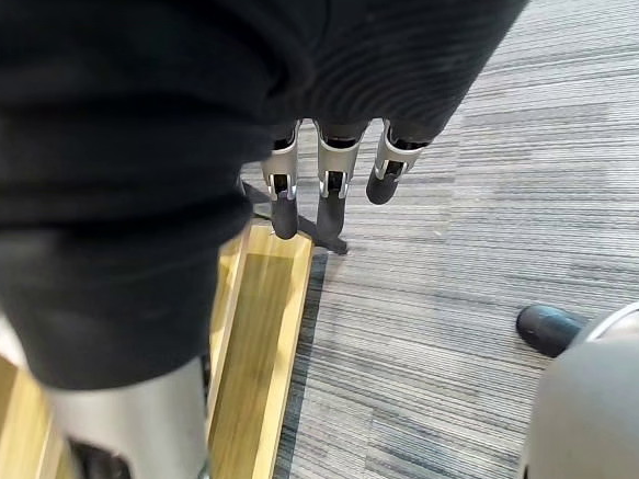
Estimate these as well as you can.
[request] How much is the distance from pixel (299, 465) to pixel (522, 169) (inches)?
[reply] Somewhere around 25.2 inches.
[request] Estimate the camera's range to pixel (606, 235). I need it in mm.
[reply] Roughly 462 millimetres from the viewpoint.
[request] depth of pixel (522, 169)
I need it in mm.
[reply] It's 527 millimetres away.
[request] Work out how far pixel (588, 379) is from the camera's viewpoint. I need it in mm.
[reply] 153 millimetres, roughly.
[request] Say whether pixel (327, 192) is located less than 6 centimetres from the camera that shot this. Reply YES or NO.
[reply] NO
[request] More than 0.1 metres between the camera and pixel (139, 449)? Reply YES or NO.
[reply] NO
